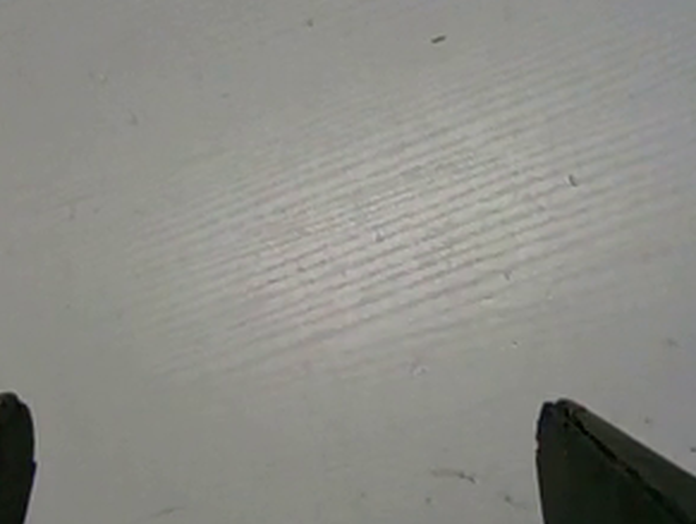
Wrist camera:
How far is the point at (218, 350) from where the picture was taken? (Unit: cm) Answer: about 36.5 centimetres
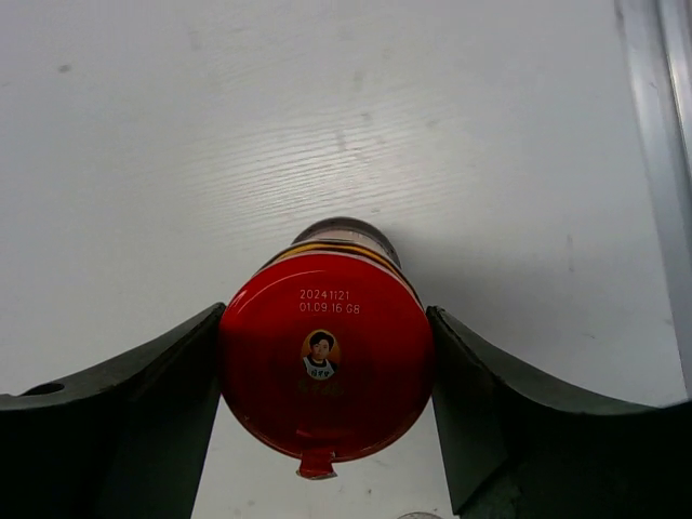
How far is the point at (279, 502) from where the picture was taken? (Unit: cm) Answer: about 33.8 centimetres
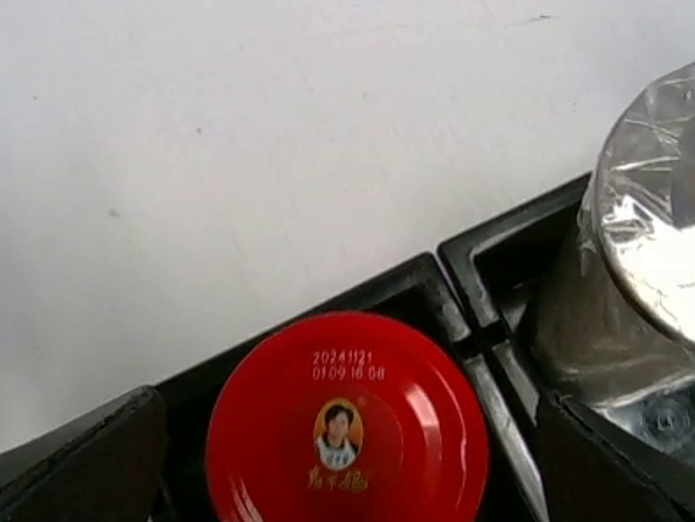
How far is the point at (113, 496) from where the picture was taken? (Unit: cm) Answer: about 12.0 centimetres
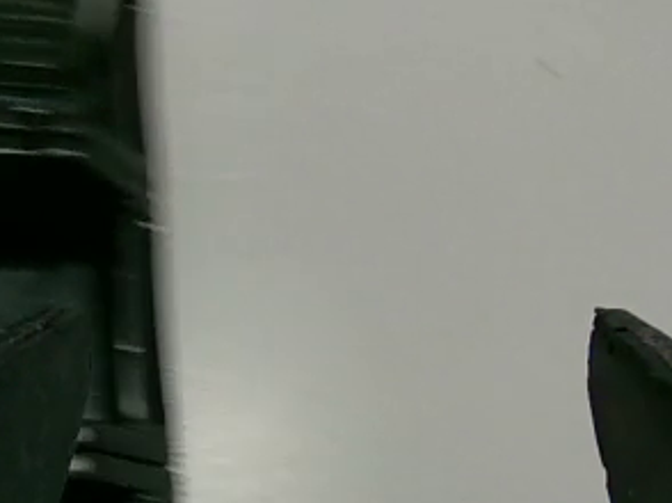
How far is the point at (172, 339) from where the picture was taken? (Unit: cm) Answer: about 41.1 centimetres
